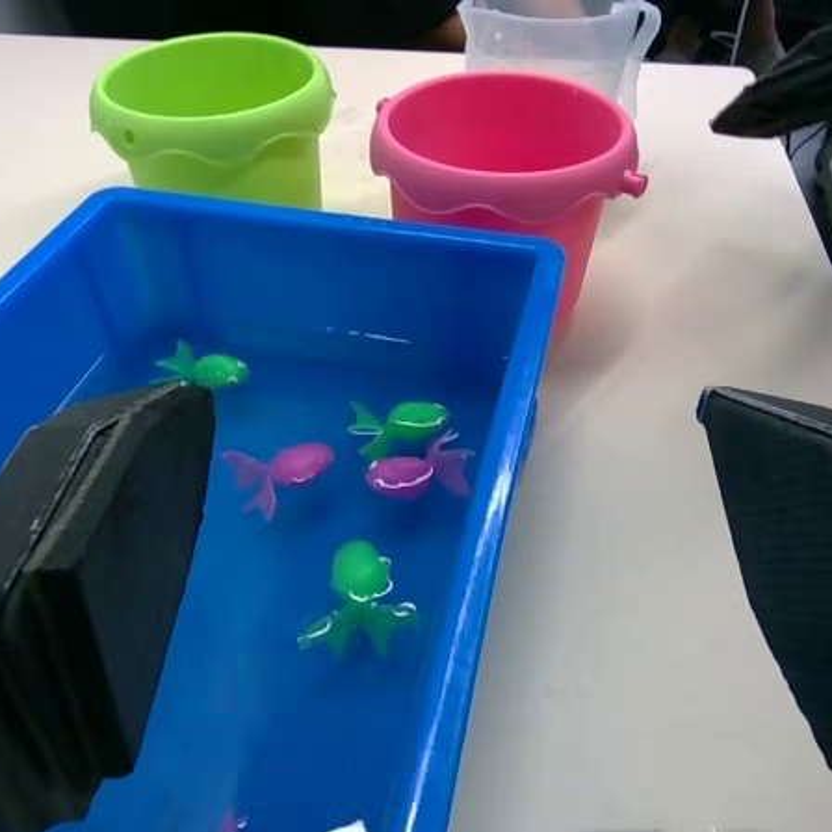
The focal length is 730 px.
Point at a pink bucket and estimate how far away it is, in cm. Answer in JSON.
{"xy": [483, 149], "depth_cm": 38.3}
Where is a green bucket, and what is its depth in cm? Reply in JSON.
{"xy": [227, 129], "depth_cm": 33.9}
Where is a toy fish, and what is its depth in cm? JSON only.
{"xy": [298, 465], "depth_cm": 27.3}
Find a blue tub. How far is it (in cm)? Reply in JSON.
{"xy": [273, 738], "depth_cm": 21.1}
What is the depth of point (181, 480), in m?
0.08
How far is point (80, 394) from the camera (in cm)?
30.8
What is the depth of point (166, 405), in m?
0.08
